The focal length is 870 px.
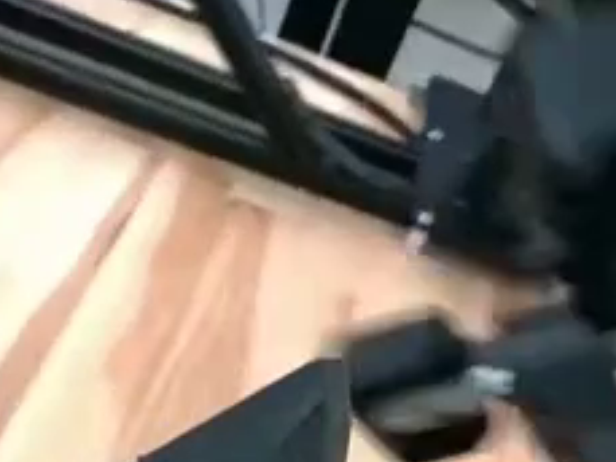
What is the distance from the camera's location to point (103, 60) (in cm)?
61.5

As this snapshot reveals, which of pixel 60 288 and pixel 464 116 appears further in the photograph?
pixel 464 116

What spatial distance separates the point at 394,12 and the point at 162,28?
14.82 inches

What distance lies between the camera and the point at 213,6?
529mm

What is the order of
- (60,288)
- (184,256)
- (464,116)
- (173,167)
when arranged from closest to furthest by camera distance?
(60,288) < (184,256) < (173,167) < (464,116)

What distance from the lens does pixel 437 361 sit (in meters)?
0.22

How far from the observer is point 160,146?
580 mm

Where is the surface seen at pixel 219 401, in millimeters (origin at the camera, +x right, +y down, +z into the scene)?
(-41, 83, 441)

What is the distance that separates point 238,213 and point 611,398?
0.38m

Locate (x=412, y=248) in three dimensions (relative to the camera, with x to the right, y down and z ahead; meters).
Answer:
(0.070, 0.011, 0.577)

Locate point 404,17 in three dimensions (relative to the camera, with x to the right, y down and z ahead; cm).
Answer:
(11.0, -23.9, 98.3)

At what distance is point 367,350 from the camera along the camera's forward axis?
0.23m

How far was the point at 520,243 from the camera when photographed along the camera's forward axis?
1.933ft

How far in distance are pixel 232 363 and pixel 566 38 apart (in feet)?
0.98

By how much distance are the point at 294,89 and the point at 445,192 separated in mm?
123

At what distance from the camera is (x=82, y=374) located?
16.99 inches

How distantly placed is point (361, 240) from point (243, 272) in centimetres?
9.1

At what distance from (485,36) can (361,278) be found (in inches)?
99.92

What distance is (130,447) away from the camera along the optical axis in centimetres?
40.8

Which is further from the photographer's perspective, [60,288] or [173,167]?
[173,167]

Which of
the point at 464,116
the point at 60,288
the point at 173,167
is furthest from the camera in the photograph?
the point at 464,116

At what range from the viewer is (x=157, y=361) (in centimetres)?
45.0
